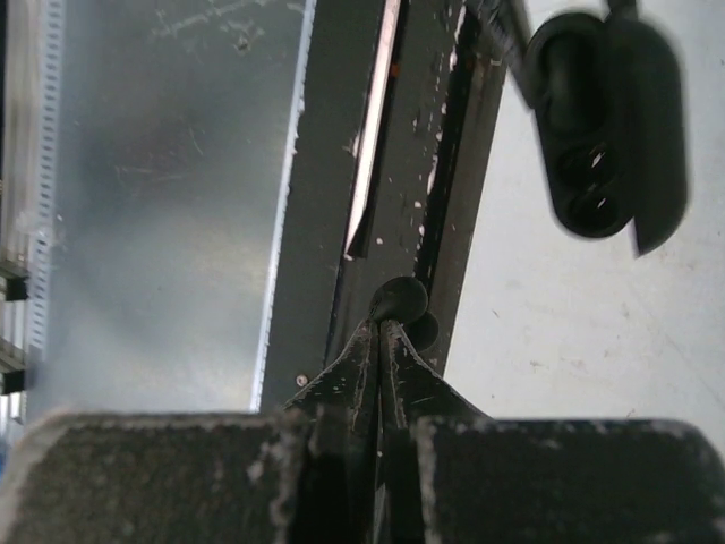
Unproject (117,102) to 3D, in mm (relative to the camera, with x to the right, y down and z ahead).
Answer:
(-247, -171, 498)

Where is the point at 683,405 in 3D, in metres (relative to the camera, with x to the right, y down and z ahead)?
(0.175, 0.073, 0.257)

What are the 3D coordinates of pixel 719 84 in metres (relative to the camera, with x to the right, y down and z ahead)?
(0.183, -0.096, 0.239)

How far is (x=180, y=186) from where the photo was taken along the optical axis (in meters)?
0.454

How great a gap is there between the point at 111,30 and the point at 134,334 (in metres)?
0.308

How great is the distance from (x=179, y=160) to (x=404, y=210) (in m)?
0.237

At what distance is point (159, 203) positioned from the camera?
472 millimetres

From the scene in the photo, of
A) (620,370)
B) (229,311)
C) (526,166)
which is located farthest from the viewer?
(229,311)

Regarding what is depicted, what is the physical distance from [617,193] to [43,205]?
63.9cm

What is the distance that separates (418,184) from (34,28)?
0.530m

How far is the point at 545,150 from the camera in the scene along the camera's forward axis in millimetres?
143

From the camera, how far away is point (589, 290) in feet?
0.915

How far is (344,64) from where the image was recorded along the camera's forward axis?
1.153 ft

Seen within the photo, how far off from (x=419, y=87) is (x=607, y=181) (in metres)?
0.216

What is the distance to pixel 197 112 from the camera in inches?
17.17

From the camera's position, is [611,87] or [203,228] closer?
[611,87]

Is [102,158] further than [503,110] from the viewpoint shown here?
Yes

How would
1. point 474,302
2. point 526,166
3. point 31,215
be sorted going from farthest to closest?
point 31,215, point 474,302, point 526,166

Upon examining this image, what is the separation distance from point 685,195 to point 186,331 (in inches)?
16.86

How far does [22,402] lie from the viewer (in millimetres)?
646

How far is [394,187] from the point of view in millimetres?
339

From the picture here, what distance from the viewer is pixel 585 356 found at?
0.926ft

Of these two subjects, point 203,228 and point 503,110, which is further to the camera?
point 203,228
